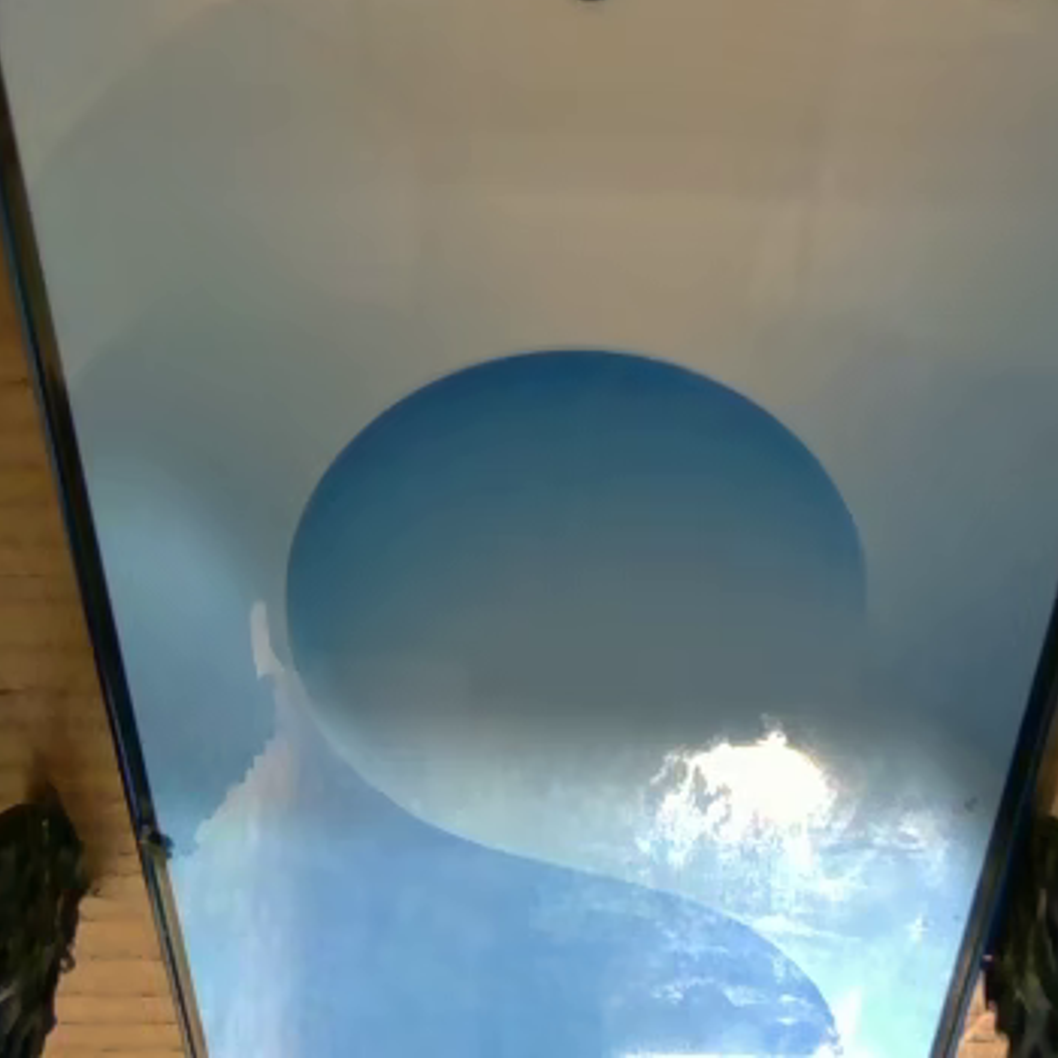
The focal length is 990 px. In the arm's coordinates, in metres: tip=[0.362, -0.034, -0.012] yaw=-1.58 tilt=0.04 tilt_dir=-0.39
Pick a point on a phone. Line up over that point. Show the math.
Phone: at (593, 291)
Where the gripper would land: (526, 862)
Gap right in the image ≈ 0.004 m
Gap up in the image ≈ 0.056 m
Image right, in the arm's axes = (cos(yaw), sin(yaw)) = (cos(-1.58), sin(-1.58)) = (-0.009, -1.000)
Image up, in the arm's axes = (-sin(yaw), cos(yaw)) = (1.000, -0.009)
Move = gap right · image right + gap up · image up = 0.004 · (-0.009, -1.000) + 0.056 · (1.000, -0.009) = (0.056, -0.005) m
Target = tip + move = (0.362, -0.034) + (0.056, -0.005) = (0.418, -0.039) m
Length of the move = √(0.056² + (-0.005)²) = 0.056 m
Lined up before moving (within 0.02 m)? 0.056 ≥ 0.02, so no
